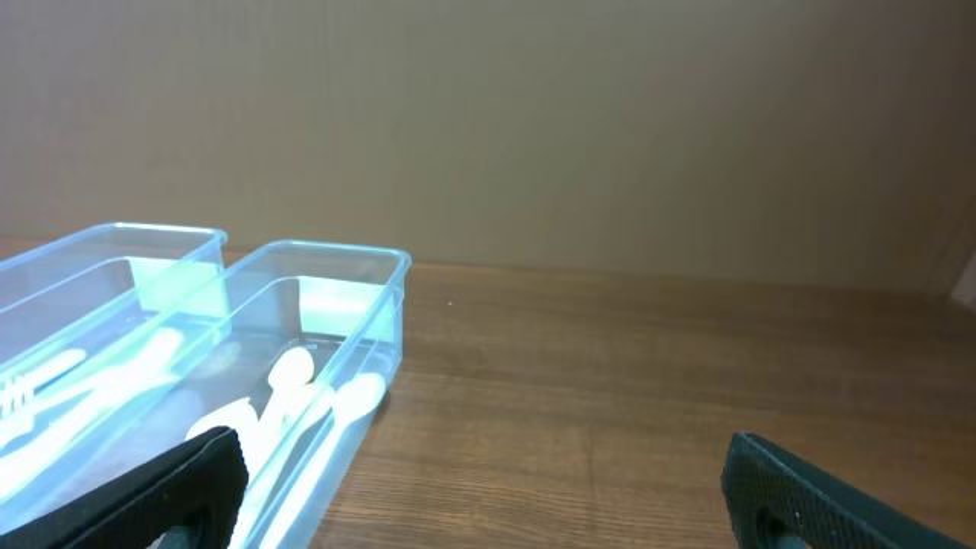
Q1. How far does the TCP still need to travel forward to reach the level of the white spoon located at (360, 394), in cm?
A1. 23.5 cm

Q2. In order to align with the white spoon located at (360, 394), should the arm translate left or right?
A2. left

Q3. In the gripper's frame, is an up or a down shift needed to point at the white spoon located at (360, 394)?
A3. down

